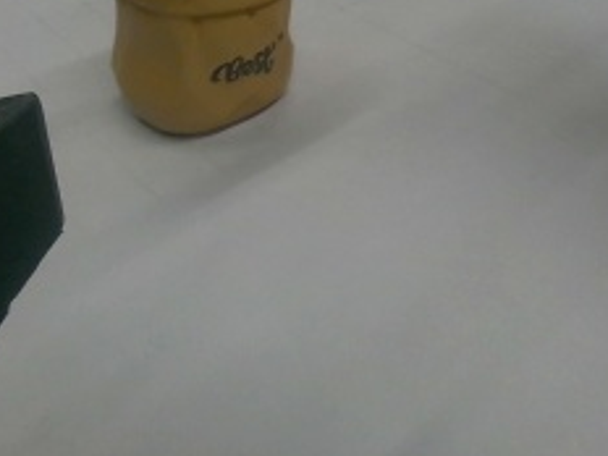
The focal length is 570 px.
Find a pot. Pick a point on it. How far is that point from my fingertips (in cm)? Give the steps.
Where the fingertips would meet: pixel (337, 125), depth ≈ 10.8 cm
Pot: pixel (205, 19), depth ≈ 22.4 cm
Ahead = object depth - fingertip depth = 22.4 - 10.8 = 11.6 cm
Right of the fingertips ≈ -4.7 cm
Down from the fingertips ≈ -4.7 cm
Distance = sqrt(ahead^2 + right^2 + down^2) = sqrt(11.6^2 + (-4.7)^2 + (-4.7)^2) = 13.4 cm
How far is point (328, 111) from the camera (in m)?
0.281
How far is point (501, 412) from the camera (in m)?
0.170
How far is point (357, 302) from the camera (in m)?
0.197
